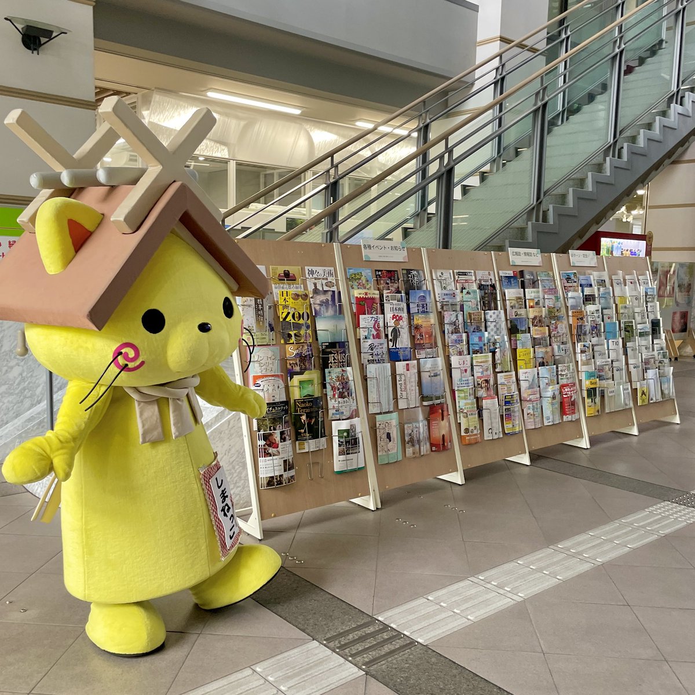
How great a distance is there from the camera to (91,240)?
2.01 m

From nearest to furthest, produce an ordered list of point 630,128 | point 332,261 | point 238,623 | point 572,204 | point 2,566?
point 238,623 < point 2,566 < point 332,261 < point 572,204 < point 630,128

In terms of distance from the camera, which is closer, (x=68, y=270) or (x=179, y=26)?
(x=68, y=270)

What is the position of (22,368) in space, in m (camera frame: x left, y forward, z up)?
(2.19, 4.34, -0.14)

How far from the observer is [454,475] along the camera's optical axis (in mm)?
3996

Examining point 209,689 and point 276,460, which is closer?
point 209,689

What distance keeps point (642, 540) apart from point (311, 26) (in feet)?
20.7

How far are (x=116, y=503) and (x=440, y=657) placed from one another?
3.94 ft

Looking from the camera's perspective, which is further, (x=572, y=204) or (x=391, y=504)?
(x=572, y=204)

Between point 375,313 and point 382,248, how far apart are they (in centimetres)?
38

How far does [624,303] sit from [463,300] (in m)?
1.88

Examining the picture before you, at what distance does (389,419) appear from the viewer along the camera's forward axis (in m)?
3.58

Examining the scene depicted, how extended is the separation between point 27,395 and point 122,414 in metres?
2.63

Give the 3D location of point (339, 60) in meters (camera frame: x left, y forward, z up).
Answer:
(0.10, 8.04, 3.58)

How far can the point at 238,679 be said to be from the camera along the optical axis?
6.70 ft

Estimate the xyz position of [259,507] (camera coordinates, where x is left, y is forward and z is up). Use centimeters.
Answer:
(43, 314, -78)

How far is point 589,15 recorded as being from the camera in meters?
7.43

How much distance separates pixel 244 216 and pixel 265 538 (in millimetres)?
6113

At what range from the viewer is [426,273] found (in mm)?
3867

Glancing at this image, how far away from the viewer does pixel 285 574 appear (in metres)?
2.79

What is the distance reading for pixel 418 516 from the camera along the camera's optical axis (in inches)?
136

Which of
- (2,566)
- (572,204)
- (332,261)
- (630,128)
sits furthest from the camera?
(630,128)

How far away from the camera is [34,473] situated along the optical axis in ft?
6.16
